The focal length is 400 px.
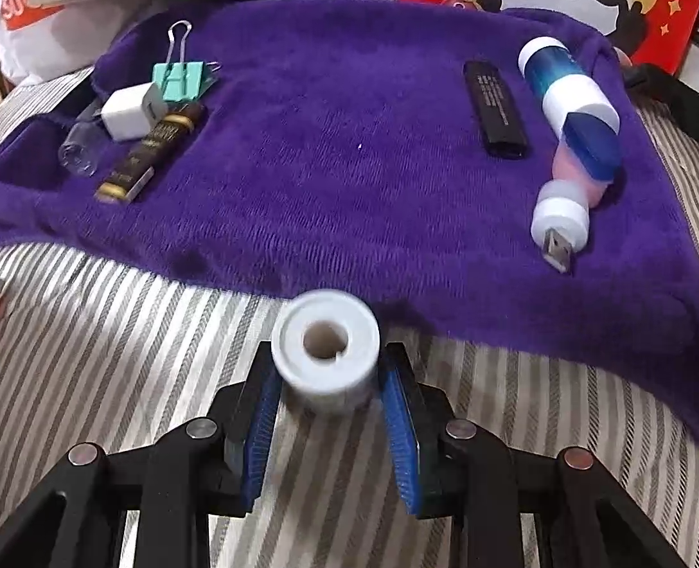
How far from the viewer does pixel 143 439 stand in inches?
4.62

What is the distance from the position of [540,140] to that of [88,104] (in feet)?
0.886

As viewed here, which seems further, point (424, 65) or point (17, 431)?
point (424, 65)

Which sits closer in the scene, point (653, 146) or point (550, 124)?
point (653, 146)

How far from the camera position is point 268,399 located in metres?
0.096

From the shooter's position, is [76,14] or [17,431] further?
[76,14]

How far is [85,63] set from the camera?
27.8 centimetres

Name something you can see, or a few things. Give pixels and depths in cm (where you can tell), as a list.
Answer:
- dark box [149, 154]: 17.3 cm
- white roll [326, 356]
- binder clip [181, 77]: 20.2 cm
- black stick [495, 109]: 17.6 cm
- clear vial [79, 148]
- white charger [128, 114]: 17.7 cm

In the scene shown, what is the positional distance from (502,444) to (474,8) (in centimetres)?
26.4

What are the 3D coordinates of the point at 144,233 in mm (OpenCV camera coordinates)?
(-69, -16, 120)

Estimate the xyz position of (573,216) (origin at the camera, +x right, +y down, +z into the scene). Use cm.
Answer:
(8.2, -2.3, 12.7)

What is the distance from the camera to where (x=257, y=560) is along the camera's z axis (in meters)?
0.097

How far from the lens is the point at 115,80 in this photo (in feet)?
0.668

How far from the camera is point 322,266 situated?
0.360 ft

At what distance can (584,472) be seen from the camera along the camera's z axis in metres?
0.063

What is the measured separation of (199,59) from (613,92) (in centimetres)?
27.2

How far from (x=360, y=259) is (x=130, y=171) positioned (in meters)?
0.134

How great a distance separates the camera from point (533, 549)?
95 millimetres
